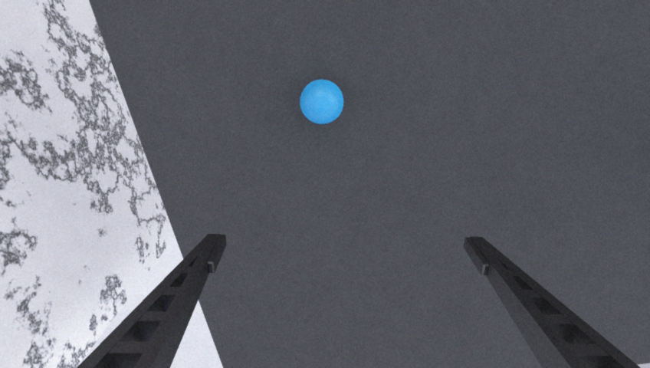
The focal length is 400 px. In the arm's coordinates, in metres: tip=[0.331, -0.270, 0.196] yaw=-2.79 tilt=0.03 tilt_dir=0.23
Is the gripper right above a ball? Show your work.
Ball: at (321, 101)
Where the gripper would land: (336, 112)
Error right in the picture ≈ -0.014 m
Error up in the picture ≈ 0.011 m
Picture right, in the arm's axes = (cos(yaw), sin(yaw)) = (cos(-2.79), sin(-2.79)) = (-0.939, -0.344)
Picture up, in the arm's axes = (-sin(yaw), cos(yaw)) = (0.344, -0.939)
Move = error right · picture right + error up · picture up = -0.014 · (-0.939, -0.344) + 0.011 · (0.344, -0.939) = (0.017, -0.006) m
New position = tip + move = (0.331, -0.270) + (0.017, -0.006) = (0.348, -0.276) m
Distance to move = √(0.017² + (-0.006)²) = 0.018 m
Lined up (within 0.02 m)? 0.018 < 0.02, so yes
